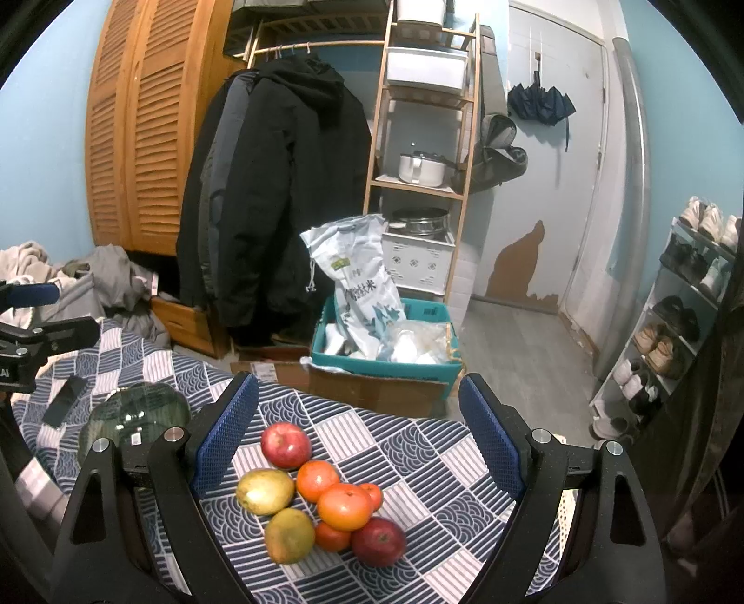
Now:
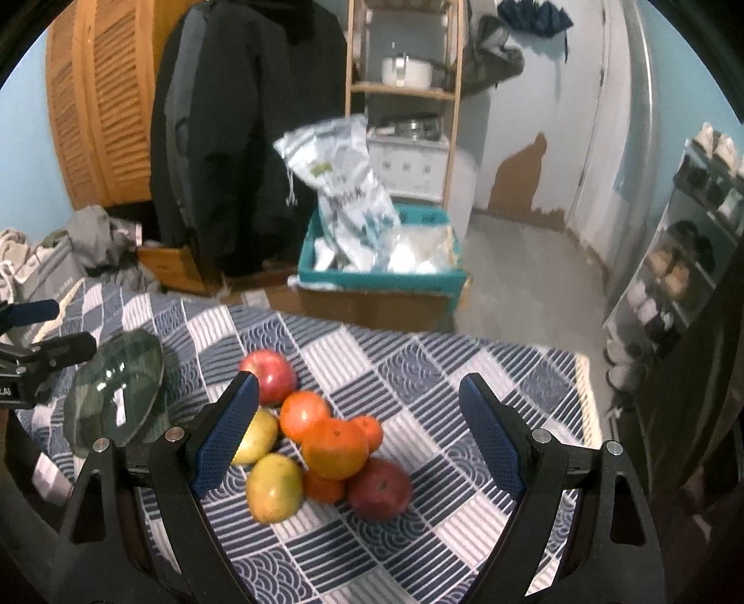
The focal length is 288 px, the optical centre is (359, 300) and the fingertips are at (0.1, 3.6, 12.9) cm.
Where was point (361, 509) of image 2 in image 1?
[364, 555]
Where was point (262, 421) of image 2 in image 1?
[283, 481]
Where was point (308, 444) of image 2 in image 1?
[320, 501]
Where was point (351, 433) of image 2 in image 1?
[357, 493]
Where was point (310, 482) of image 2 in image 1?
[320, 533]
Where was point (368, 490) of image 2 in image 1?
[370, 540]
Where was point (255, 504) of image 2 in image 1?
[272, 547]
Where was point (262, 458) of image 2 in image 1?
[281, 511]
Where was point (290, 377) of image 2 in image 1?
[308, 447]
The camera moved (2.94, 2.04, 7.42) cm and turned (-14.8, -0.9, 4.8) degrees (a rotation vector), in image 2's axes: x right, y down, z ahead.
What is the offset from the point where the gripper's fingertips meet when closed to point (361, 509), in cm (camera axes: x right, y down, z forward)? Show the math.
In image 1: (364, 555)
Lens distortion: too large to triangulate
Depth by eye ≈ 22.8 cm
Right of the camera ≈ 0.2 cm
Down from the camera ≈ 20.6 cm
From the fingertips = (right, down, depth) - fingertips = (0.2, 20.6, 22.8) - (0.1, 3.6, 12.9) = (0.1, 17.0, 9.9) cm
Is that point where the fingertips would close? no
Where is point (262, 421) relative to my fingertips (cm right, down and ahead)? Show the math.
In image 1: (283, 481)
Lens distortion: noticeable, but triangulation still works here
With the camera's turn undone = (283, 481) rotated by (14.8, 0.9, -4.8) degrees = (307, 394)
Parallax in x = 307 - 262 = 45 px
Pixels from centre = 307 - 359 = -52 px
Depth = (focal length × move right - pixels from centre × move ahead) / parallax = (288 × 2.94 - (-52) × 7.42) / 45 = (846.72 - (-385.84)) / 45 = 1232.56 / 45 = 27.4 cm
Right of the camera ≈ -10.3 cm
Down from the camera ≈ 12.8 cm
From the fingertips = (right, down, depth) - fingertips = (-10.3, 12.8, 27.4) - (0.1, 3.6, 12.9) = (-10.4, 9.2, 14.5) cm
Is that point where the fingertips would close? no
